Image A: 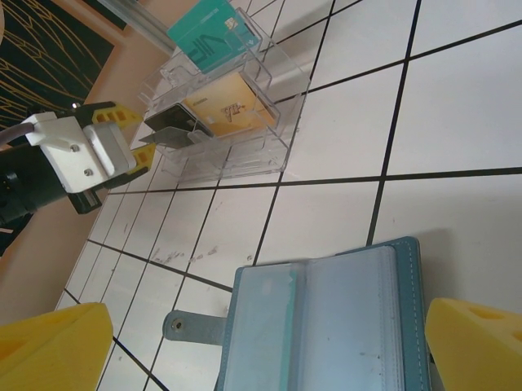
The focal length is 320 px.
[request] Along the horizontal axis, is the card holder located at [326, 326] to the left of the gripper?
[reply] Nope.
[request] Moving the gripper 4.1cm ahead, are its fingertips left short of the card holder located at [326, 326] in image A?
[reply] Yep.
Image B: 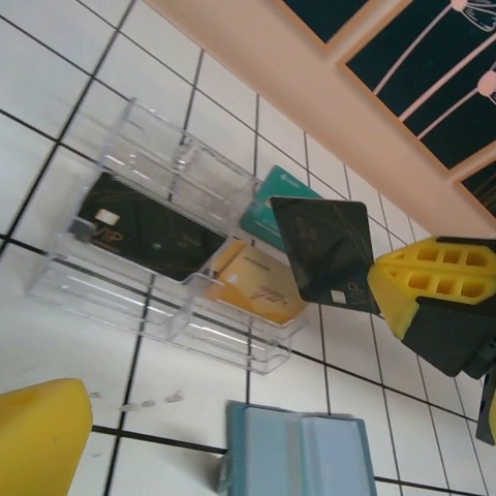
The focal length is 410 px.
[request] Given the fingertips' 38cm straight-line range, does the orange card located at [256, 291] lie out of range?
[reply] Nope.
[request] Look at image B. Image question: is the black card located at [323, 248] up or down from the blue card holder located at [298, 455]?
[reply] Up.
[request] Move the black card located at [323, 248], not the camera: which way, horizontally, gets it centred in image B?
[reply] Left.
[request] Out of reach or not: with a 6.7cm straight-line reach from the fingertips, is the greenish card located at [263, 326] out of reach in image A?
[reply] Yep.
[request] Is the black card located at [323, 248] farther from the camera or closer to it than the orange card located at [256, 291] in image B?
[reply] Closer.
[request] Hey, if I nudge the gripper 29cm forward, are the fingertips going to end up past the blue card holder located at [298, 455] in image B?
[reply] Yep.
